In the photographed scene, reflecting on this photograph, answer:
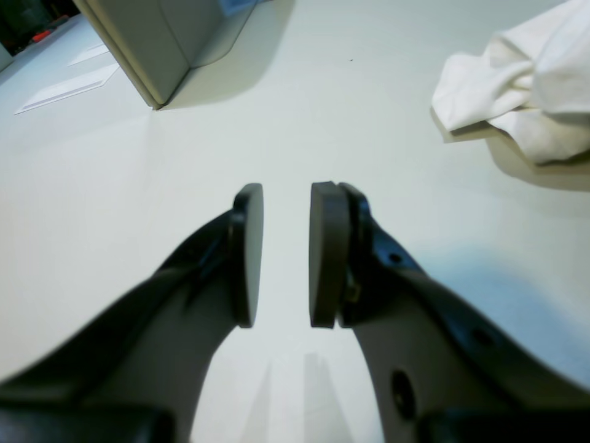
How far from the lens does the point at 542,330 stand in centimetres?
15.1

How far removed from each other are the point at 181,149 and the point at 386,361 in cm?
33.0

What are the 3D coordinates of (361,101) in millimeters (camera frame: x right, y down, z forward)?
(61, -110, 305)

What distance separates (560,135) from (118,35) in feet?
1.473

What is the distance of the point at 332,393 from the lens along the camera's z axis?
0.538ft

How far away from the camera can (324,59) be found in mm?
376

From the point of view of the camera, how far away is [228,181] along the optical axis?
0.296m

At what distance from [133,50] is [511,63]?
40.7cm

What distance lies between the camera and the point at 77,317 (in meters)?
0.257

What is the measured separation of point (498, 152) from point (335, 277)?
0.189 metres

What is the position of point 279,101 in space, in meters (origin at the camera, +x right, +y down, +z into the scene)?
(-0.016, -0.126, 0.353)

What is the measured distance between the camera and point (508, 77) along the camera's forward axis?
215 mm

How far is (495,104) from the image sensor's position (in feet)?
0.718

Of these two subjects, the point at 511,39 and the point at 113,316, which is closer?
the point at 113,316

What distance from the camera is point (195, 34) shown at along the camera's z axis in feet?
1.733

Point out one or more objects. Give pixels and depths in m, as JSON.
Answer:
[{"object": "t-shirt", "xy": [563, 80], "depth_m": 0.177}, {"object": "bin", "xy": [164, 43], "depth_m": 0.463}]

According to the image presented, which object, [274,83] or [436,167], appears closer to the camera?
[436,167]

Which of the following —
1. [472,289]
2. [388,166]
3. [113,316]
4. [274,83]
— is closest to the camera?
[113,316]
